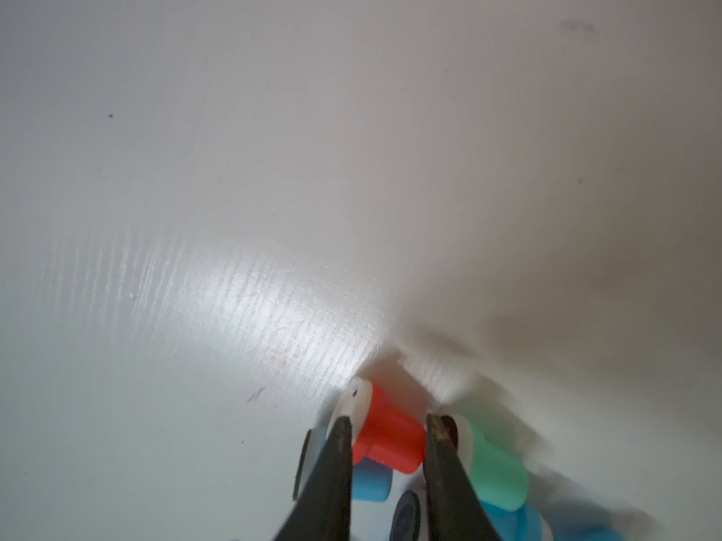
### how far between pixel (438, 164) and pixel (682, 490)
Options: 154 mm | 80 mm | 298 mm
154 mm

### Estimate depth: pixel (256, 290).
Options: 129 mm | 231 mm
129 mm

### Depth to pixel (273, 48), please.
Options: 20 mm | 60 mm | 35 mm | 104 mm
104 mm

